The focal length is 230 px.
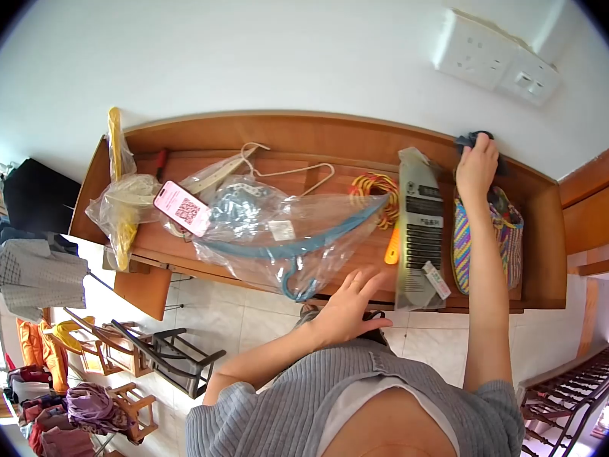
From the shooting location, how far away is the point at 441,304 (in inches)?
15.38

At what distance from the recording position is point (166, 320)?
1431 mm

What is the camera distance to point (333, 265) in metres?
0.416

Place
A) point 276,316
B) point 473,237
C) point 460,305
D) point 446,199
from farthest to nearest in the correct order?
point 276,316 → point 446,199 → point 460,305 → point 473,237

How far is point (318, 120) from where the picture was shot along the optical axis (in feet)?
1.242

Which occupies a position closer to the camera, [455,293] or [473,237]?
[473,237]

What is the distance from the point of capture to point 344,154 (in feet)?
1.544

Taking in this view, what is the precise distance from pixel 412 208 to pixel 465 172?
128mm

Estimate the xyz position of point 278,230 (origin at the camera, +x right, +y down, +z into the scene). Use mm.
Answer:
(-46, 4, 414)

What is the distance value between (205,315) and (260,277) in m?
1.294

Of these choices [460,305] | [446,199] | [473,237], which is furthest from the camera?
[446,199]

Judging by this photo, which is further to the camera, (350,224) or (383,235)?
(383,235)

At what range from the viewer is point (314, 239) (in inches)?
16.47

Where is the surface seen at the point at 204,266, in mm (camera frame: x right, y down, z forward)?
(-208, 78, 453)

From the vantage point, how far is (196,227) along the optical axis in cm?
46.7

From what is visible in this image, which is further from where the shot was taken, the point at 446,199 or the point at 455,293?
the point at 446,199

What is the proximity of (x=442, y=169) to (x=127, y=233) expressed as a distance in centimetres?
76.8

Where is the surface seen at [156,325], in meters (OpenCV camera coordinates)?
(-1.196, 0.766, 1.479)

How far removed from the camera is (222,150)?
0.550 metres

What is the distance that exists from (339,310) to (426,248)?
0.209 metres

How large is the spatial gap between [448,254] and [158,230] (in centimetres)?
66.5

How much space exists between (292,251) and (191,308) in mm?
1375

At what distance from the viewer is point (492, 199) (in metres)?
0.378
